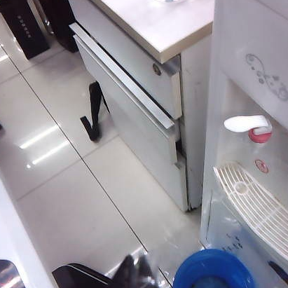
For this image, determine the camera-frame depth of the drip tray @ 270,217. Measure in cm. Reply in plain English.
Depth: 49.0 centimeters.
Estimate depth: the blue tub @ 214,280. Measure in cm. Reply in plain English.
That's 86.8 centimeters.
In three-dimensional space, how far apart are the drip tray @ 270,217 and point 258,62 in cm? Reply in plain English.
Around 28.6 centimeters, point to point.
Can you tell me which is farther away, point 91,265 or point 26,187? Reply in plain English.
Point 26,187 is further away.
